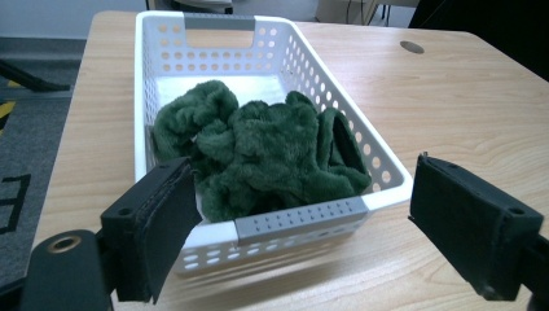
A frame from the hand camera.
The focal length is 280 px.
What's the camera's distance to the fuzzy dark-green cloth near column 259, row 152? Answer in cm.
Its depth is about 17.5 cm.
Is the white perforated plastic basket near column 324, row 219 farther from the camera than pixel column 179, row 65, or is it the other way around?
I'd go with pixel column 179, row 65.
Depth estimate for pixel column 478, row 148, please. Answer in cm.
It's 35.9 cm away.
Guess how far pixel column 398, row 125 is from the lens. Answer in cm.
Approximately 36.1 cm.
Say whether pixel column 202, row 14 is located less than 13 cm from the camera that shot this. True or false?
false
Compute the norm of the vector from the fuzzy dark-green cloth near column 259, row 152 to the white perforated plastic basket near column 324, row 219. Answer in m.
Approximately 0.056 m.
